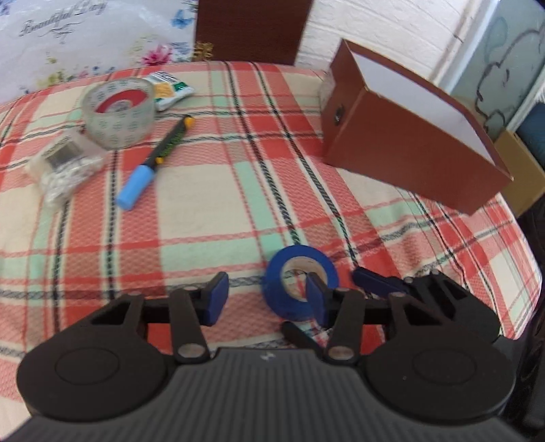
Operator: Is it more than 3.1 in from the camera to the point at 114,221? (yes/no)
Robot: Yes.
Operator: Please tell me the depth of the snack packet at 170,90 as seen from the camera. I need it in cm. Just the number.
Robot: 26.7
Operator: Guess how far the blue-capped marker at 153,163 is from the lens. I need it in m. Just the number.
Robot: 0.207
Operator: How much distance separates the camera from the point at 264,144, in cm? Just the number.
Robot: 27.1
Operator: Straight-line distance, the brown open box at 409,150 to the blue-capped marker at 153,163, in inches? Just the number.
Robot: 9.9
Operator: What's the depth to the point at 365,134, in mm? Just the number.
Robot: 229
